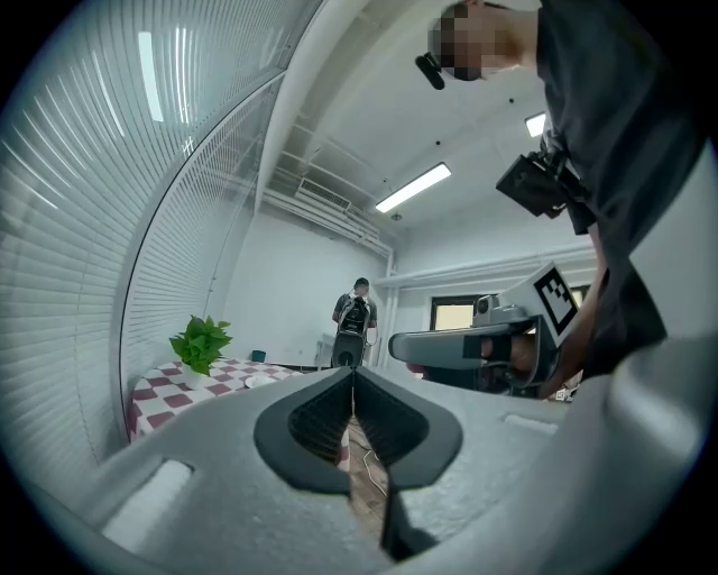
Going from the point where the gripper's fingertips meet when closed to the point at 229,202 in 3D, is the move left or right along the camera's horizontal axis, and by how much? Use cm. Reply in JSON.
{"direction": "left", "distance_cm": 95.0}

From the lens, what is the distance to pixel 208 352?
418 mm

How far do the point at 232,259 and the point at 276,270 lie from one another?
812 millimetres

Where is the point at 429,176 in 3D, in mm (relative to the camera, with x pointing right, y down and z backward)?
(854, -1303, -1710)

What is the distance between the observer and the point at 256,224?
2398mm

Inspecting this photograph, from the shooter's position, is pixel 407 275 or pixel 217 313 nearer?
pixel 217 313

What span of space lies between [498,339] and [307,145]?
2.977 m

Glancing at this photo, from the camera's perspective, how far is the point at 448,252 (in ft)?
9.263

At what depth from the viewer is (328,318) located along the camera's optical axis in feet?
10.298

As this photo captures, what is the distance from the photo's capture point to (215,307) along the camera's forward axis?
1484mm

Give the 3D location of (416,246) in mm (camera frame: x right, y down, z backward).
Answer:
(1244, -845, -3356)

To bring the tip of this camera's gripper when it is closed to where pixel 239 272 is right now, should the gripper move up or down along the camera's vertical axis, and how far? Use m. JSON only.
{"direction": "up", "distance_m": 0.271}

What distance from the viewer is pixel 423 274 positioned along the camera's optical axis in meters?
2.775

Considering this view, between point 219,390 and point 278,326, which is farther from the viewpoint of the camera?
point 278,326

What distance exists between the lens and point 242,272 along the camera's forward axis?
222.8 centimetres

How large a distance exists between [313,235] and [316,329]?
175.9cm

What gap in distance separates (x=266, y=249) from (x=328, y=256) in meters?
1.155

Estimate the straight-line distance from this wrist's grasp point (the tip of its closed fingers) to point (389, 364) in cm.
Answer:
342.4

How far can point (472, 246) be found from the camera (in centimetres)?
249.8

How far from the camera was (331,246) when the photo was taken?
10.844 ft

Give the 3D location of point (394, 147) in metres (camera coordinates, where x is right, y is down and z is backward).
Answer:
(0.525, -1.947, -1.949)

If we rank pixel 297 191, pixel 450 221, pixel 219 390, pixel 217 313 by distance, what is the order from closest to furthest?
pixel 219 390 < pixel 217 313 < pixel 297 191 < pixel 450 221

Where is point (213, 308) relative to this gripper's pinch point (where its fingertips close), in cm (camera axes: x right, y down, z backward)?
(-143.9, 15.8, -129.3)

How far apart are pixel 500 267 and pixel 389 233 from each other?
88.90 inches

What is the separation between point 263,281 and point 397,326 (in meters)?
2.717

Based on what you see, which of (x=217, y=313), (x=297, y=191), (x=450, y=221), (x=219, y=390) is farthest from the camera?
(x=450, y=221)
